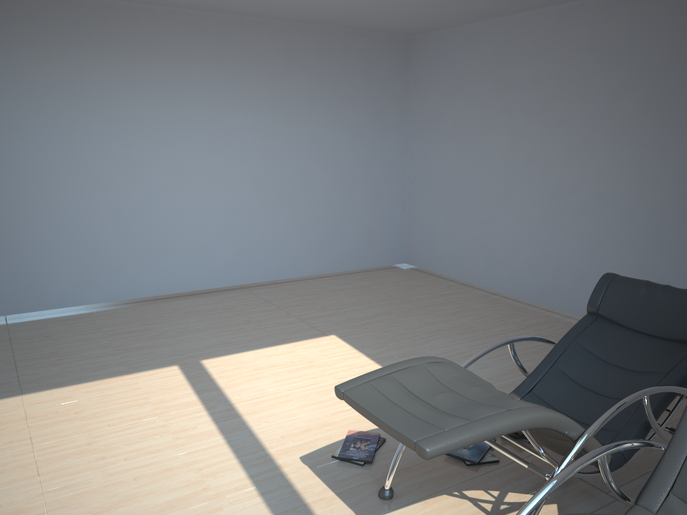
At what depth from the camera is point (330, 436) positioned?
349cm

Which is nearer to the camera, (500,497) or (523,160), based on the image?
(500,497)

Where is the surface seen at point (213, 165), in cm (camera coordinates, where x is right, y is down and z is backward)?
(-139, -98, -636)

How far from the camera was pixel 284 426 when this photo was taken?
3.59 m

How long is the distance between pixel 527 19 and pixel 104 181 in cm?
446

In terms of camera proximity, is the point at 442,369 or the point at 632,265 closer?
the point at 442,369

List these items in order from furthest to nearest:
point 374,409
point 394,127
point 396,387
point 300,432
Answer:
point 394,127
point 300,432
point 396,387
point 374,409

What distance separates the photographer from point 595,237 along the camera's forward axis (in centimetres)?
548

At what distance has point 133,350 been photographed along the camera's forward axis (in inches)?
190

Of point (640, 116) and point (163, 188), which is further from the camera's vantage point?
point (163, 188)

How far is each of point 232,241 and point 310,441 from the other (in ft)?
11.8

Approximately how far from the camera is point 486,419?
2.18 meters

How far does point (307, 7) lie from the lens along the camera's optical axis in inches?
228

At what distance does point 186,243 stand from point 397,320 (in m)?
2.41

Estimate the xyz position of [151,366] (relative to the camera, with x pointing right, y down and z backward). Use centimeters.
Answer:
(-145, 82, -450)

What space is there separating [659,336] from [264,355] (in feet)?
9.26

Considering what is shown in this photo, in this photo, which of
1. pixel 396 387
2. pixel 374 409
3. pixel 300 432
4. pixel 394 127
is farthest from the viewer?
pixel 394 127

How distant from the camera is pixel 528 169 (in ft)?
19.9

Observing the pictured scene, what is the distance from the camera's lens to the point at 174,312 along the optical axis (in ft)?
19.2

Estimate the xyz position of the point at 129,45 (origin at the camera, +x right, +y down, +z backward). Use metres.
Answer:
(-2.05, -2.04, -5.71)

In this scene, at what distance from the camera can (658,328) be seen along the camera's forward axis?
312cm

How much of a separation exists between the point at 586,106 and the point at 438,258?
103 inches

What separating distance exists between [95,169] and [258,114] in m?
1.81
